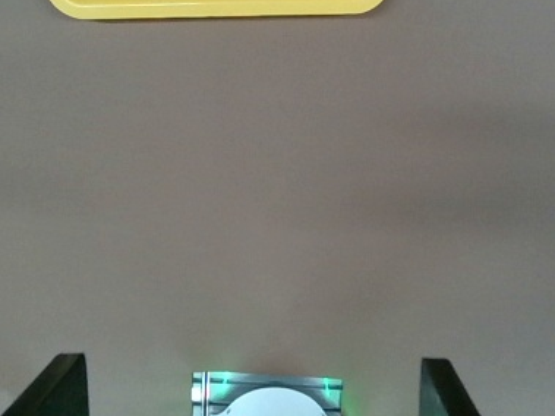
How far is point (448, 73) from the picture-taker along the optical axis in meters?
0.580

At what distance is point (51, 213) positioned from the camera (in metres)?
0.659

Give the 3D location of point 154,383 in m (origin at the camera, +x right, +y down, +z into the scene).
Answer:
(-0.160, 0.226, 0.762)

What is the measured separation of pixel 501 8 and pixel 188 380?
0.584m

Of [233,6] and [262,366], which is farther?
[262,366]

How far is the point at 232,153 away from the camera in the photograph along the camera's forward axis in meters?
0.623

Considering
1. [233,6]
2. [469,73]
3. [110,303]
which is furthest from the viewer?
[110,303]

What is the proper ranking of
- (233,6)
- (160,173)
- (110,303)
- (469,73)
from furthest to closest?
(110,303) → (160,173) → (469,73) → (233,6)

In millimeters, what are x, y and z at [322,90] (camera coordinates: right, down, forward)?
(48, -125, 591)

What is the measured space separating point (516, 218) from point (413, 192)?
127mm

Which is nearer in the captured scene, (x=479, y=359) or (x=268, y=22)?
(x=268, y=22)

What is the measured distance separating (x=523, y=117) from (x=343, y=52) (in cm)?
21.0

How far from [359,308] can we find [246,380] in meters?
0.180

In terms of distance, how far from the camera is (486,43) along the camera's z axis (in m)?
0.566

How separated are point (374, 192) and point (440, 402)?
51.9 centimetres

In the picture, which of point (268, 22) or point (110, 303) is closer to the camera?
point (268, 22)

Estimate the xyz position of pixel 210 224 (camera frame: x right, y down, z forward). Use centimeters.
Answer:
(-7.7, 1.8, 66.1)

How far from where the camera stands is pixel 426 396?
0.473ft

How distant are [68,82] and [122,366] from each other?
1.218 feet

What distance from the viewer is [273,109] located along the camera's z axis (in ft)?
1.972

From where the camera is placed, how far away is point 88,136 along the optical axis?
619 mm

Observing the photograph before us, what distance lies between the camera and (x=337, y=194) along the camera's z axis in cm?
64.1

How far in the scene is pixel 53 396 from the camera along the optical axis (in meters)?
0.134
